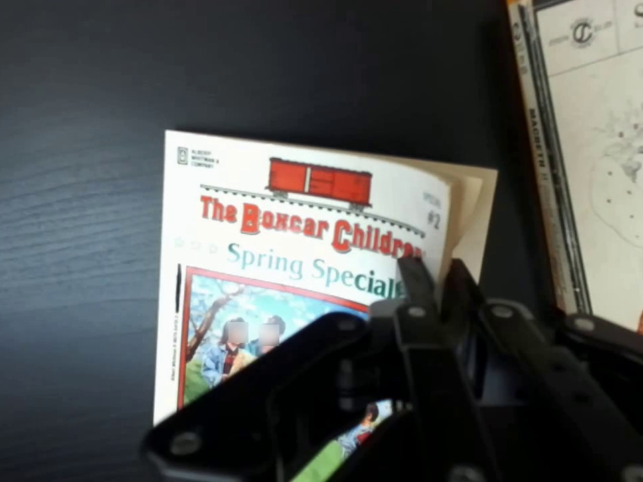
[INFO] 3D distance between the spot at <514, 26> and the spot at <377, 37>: 5 cm
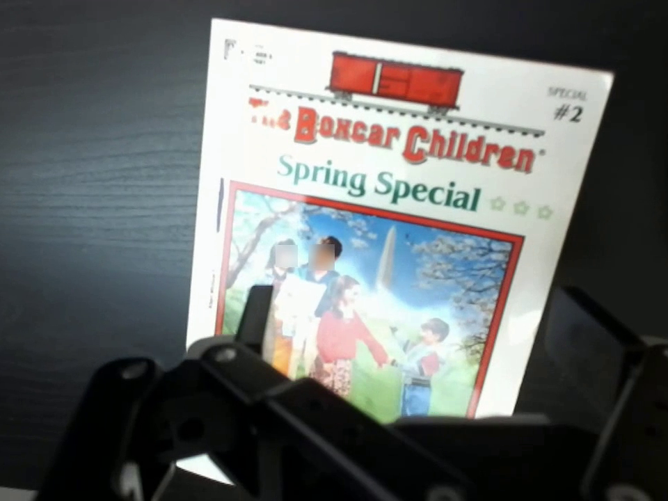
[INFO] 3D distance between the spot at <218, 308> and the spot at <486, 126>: 13 cm
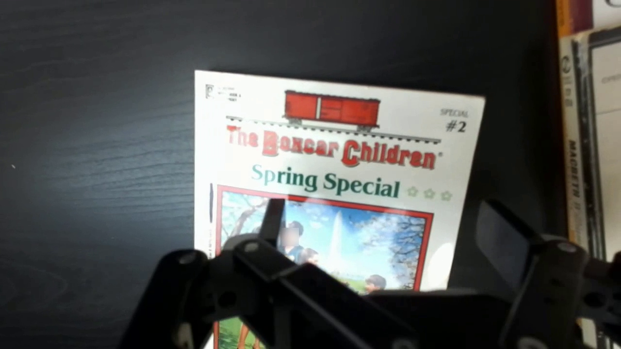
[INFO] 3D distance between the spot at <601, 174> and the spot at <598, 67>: 4 cm
